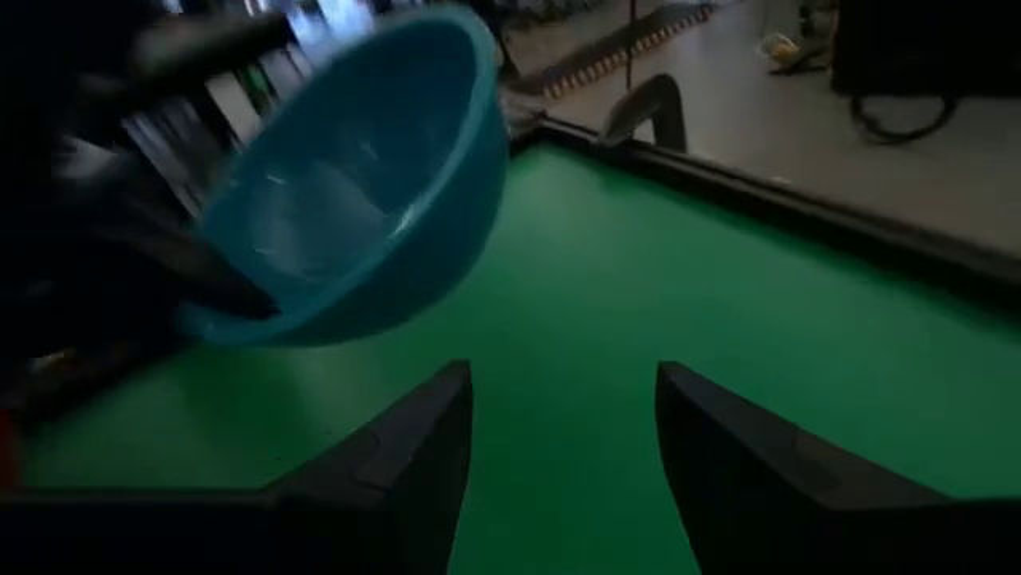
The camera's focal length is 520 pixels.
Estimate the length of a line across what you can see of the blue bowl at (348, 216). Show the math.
Real size ≈ 13.5 cm
Edges: (221, 344), (494, 70)
Size in the image = sqrt((494 - 221)^2 + (344 - 70)^2) = 387 px
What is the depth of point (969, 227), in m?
1.321
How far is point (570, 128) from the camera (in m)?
0.490
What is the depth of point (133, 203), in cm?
18.9
